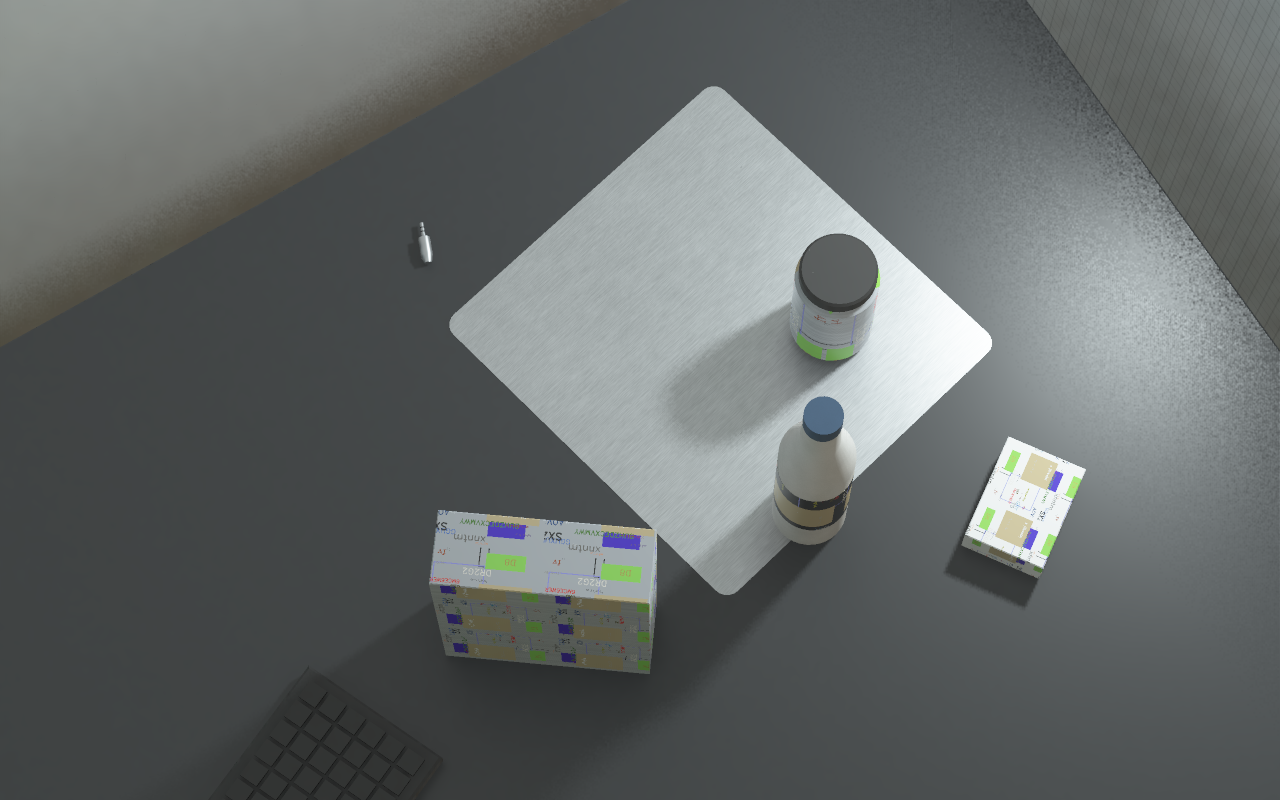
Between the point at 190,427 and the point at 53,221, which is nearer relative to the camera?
the point at 190,427

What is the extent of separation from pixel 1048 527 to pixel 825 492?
212 mm

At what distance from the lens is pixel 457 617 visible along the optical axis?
2396 millimetres

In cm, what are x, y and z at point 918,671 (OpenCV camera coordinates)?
(22.0, 21.5, 250.3)

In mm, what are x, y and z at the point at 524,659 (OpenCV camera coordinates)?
(-91, 205, 2496)

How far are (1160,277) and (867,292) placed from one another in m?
0.286

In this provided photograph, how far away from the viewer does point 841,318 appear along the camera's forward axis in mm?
2493

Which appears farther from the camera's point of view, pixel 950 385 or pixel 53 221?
pixel 53 221

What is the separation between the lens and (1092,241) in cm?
262.4

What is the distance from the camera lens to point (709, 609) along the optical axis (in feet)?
8.270

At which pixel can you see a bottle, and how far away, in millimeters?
[814,474], 2391 millimeters

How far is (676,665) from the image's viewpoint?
8.220 ft

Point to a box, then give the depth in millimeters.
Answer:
[545, 591], 2312 millimeters

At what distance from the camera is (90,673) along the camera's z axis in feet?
8.218

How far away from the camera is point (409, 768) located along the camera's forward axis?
246.1cm

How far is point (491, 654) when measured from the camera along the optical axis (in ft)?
8.173

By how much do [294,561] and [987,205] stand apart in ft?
2.114

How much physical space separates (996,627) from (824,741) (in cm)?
16.6
